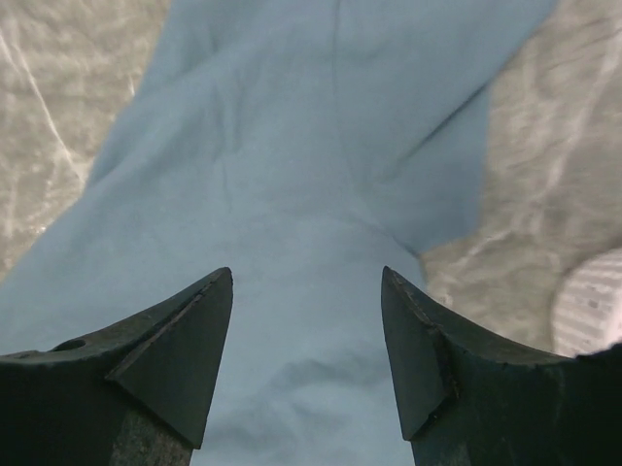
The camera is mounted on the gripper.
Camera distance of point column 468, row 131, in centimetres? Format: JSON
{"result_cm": 29.1}

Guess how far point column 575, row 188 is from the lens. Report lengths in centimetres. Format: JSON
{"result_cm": 29.9}

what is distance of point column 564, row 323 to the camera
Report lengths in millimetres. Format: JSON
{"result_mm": 289}

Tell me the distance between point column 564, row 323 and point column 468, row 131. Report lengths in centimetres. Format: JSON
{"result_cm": 16.4}

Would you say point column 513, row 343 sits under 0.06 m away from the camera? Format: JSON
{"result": false}

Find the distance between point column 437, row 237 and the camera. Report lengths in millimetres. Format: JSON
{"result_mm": 297}

